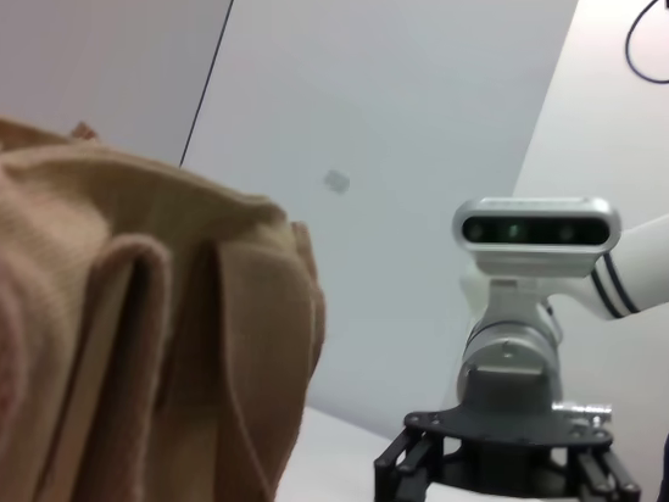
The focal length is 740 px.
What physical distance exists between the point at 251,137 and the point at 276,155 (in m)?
0.038

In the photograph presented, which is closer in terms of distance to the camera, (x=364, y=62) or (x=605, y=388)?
(x=364, y=62)

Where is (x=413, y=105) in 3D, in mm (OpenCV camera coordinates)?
(97, -178, 907)

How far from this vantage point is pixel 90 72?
0.700 metres

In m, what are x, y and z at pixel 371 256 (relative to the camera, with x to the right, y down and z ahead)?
(0.046, 0.007, 0.923)

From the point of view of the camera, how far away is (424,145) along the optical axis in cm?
90.9

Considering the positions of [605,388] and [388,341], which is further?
[605,388]

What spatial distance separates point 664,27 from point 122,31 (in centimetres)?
98.6

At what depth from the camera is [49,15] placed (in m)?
0.626

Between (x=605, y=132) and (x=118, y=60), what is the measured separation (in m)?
0.920

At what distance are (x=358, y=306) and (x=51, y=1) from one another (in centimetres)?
48.9

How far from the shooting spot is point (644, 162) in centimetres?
133.2

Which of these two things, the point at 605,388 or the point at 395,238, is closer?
the point at 395,238

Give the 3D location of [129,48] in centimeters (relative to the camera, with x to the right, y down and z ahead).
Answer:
(-20.3, -20.1, 74.3)

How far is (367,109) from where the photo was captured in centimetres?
91.2

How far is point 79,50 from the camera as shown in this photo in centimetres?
67.6

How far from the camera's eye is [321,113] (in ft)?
3.008

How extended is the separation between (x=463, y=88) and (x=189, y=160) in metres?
0.350

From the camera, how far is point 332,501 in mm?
601

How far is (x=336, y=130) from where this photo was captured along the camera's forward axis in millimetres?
917

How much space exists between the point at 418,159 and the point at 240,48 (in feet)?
0.845
